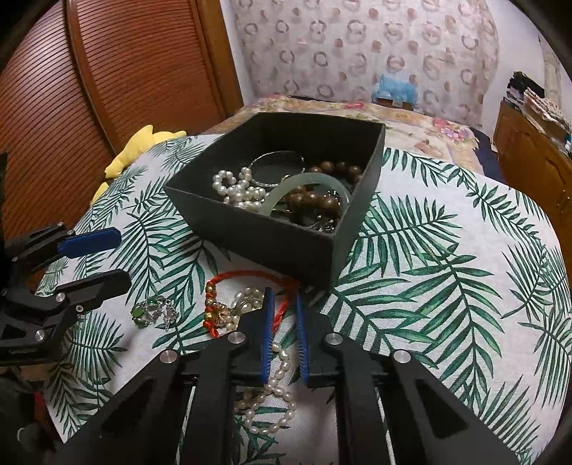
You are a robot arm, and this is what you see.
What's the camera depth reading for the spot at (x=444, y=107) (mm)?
I'd say 1208 mm.
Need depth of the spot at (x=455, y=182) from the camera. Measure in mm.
About 174 mm from the camera.
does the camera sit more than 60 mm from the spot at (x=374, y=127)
Yes
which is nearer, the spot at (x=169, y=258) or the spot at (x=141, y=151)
The spot at (x=169, y=258) is nearer the lens.
